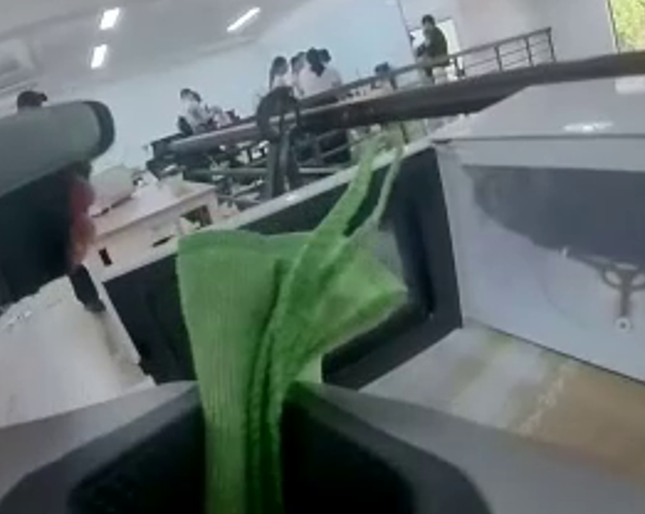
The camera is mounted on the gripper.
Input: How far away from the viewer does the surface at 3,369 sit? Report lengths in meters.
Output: roughly 2.008 m
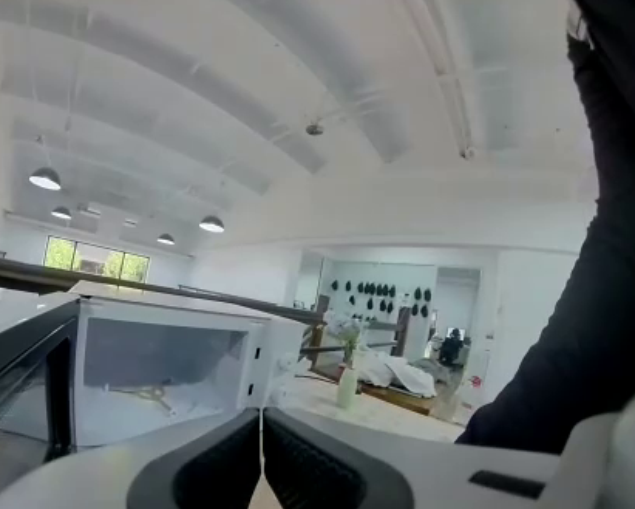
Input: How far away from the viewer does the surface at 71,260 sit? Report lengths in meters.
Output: roughly 3.942 m
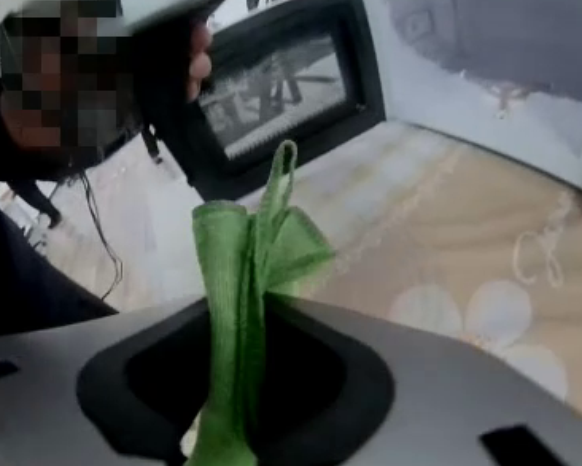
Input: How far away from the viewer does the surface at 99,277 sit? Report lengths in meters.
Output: roughly 1.577 m
